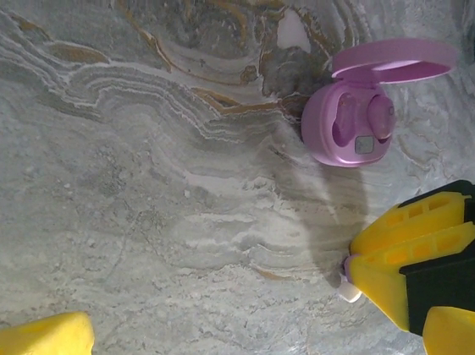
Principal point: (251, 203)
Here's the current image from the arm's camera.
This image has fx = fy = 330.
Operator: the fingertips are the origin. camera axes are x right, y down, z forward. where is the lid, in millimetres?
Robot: (53, -88, 28)
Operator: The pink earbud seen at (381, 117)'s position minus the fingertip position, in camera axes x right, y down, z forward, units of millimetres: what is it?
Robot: (62, -77, 69)
